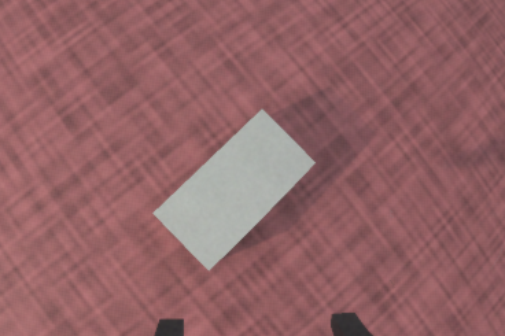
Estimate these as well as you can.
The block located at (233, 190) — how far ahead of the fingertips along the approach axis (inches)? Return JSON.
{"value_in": 2.8}
